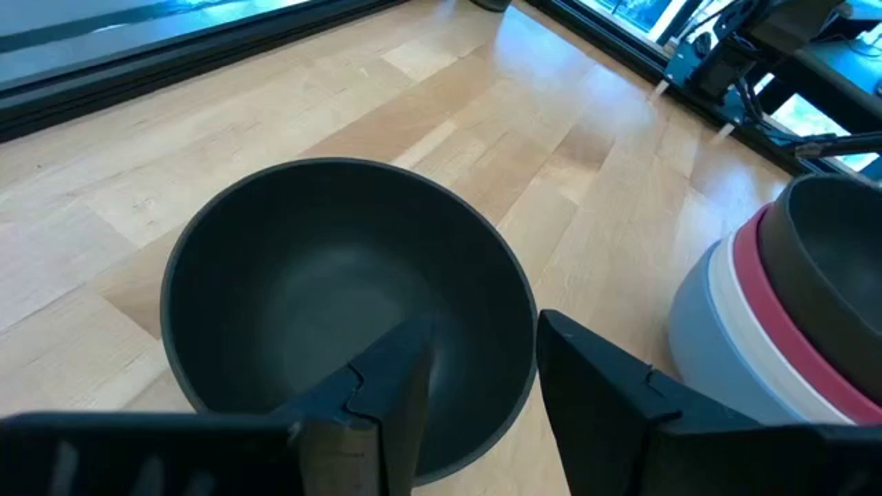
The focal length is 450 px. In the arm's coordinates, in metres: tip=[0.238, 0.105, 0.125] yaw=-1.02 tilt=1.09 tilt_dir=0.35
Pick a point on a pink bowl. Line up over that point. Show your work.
Pink bowl: pixel (862, 411)
Going straight down, the gripper lands at: (362, 476)
Error right in the picture ≈ 0.210 m
Error up in the picture ≈ 0.021 m
Picture right, in the arm's axes = (cos(yaw), sin(yaw)) = (cos(-1.02), sin(-1.02)) = (0.523, -0.852)
Picture up, in the arm's axes = (-sin(yaw), cos(yaw)) = (0.852, 0.523)
Move = error right × picture right + error up × picture up = 0.210 × (0.523, -0.852) + 0.021 × (0.852, 0.523) = (0.128, -0.168) m
New position = tip + move = (0.238, 0.105) + (0.128, -0.168) = (0.366, -0.063) m
Length of the move = √(0.128² + (-0.168)²) = 0.211 m
Lined up before the move (within 0.02 m)? 0.211 ≥ 0.02, so no
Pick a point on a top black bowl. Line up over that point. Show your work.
Top black bowl: pixel (822, 221)
Going straight down, the gripper lands at: (362, 476)
Error right in the picture ≈ 0.274 m
Error up in the picture ≈ 0.156 m
Picture right, in the arm's axes = (cos(yaw), sin(yaw)) = (cos(-1.02), sin(-1.02)) = (0.523, -0.852)
Picture up, in the arm's axes = (-sin(yaw), cos(yaw)) = (0.852, 0.523)
Move = error right × picture right + error up × picture up = 0.274 × (0.523, -0.852) + 0.156 × (0.852, 0.523) = (0.276, -0.152) m
New position = tip + move = (0.238, 0.105) + (0.276, -0.152) = (0.514, -0.047) m
Length of the move = √(0.276² + (-0.152)²) = 0.315 m
Lined up before the move (within 0.02 m)? 0.315 ≥ 0.02, so no
